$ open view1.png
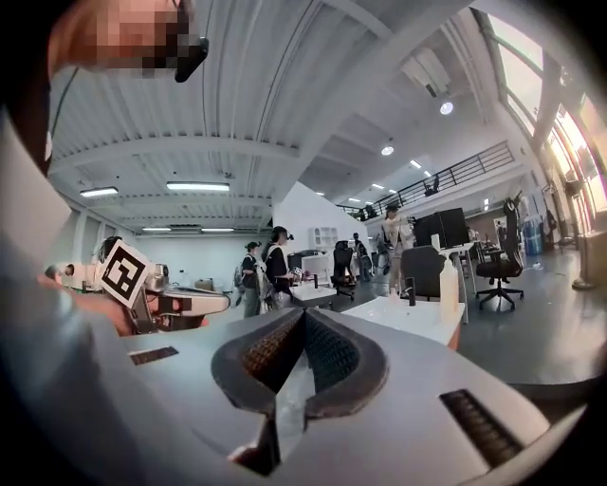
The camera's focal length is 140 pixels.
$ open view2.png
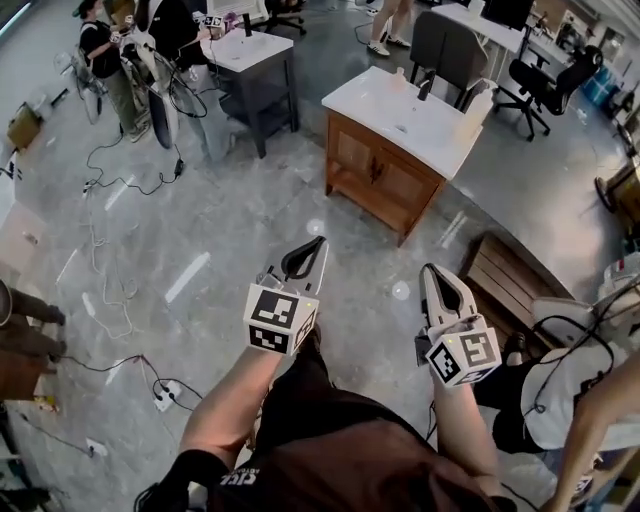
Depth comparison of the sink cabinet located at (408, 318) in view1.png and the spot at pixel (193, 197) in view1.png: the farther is the spot at pixel (193, 197) in view1.png.
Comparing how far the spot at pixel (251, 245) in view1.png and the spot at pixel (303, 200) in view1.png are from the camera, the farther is the spot at pixel (303, 200) in view1.png.
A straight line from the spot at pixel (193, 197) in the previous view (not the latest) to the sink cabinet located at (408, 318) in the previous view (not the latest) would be four hundred forty-one centimetres long.
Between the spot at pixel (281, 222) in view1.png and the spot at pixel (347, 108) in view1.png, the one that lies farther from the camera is the spot at pixel (281, 222) in view1.png.
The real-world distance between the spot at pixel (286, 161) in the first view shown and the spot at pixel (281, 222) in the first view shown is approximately one hundred fifty-three centimetres.
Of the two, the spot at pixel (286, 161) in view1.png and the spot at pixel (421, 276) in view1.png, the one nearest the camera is the spot at pixel (421, 276) in view1.png.
